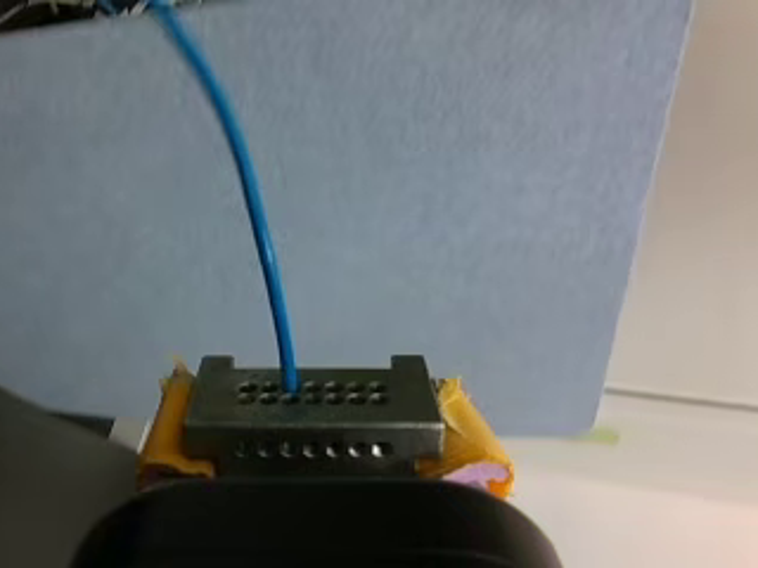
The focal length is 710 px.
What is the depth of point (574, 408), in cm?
67.3
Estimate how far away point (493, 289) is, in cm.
53.7
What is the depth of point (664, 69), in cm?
36.9
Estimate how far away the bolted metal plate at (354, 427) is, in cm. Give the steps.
True size ≈ 3.9 cm
Edges: (188, 415), (439, 415)
Size in the image = 439 - 188 = 251 px
Distance = focal length · true size / size in the image = 710 · 3.9 / 251 = 11.0 cm
